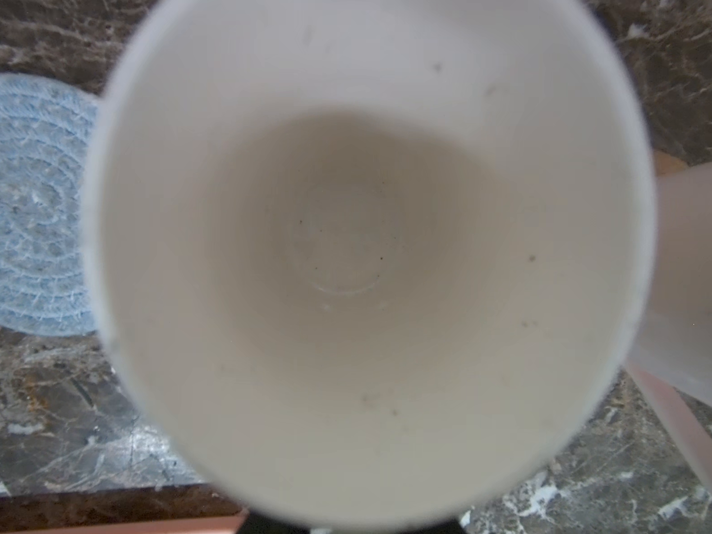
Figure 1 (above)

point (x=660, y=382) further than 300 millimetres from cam No.
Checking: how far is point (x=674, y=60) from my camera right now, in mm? About 161 millimetres.
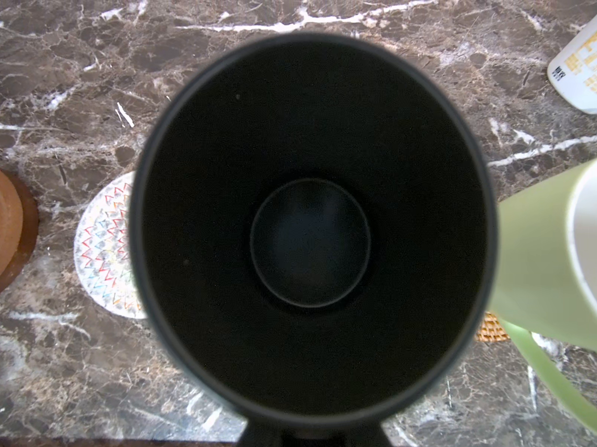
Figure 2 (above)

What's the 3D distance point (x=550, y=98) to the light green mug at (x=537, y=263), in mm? About 221 millimetres.
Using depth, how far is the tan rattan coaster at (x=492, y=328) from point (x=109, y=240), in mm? About 298 millimetres.
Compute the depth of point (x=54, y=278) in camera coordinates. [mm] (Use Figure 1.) About 133 millimetres.
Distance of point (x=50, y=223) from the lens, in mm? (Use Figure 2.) About 208 millimetres.
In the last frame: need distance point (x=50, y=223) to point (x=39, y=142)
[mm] About 67 millimetres.
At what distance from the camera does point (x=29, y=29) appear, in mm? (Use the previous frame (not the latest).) About 126 millimetres.
